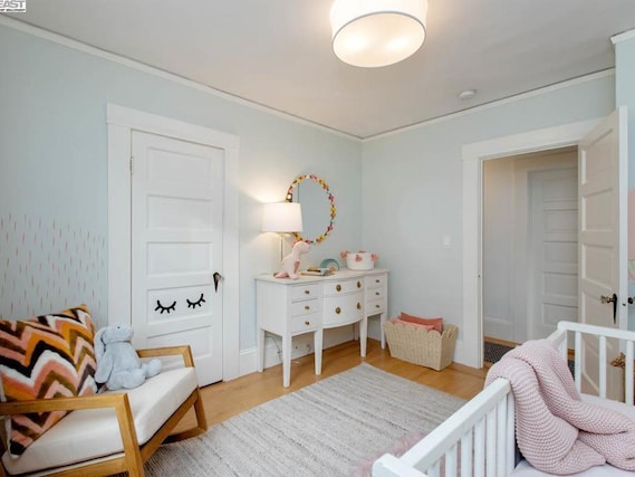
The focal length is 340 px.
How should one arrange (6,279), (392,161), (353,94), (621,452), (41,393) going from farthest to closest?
(392,161)
(353,94)
(6,279)
(41,393)
(621,452)

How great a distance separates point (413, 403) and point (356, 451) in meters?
0.69

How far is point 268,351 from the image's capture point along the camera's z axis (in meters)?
2.98

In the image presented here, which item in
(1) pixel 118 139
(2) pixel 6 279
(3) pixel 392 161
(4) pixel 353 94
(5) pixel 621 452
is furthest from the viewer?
(3) pixel 392 161

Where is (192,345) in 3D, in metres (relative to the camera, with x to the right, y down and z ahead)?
(-0.94, 0.80, 2.50)

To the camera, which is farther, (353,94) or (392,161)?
(392,161)

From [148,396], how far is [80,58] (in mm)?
1968

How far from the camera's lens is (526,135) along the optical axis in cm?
268

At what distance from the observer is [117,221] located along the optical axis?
83.6 inches

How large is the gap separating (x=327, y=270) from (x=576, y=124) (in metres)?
2.17

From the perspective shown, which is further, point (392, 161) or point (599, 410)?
point (392, 161)

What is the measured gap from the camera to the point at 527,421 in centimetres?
103

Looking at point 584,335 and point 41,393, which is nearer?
point 41,393

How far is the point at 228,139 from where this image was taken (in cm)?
267

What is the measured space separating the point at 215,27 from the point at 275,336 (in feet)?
7.73

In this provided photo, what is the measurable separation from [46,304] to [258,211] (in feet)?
5.15

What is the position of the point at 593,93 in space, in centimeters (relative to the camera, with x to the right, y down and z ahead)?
(191, -101, 237)

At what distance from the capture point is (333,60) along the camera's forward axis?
215 cm

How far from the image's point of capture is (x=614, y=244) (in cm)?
180

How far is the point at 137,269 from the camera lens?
2.23 meters

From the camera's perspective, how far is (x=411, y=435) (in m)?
1.95

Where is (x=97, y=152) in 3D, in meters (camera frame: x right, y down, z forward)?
(-1.36, -0.53, 2.06)

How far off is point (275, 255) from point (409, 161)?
1667 millimetres
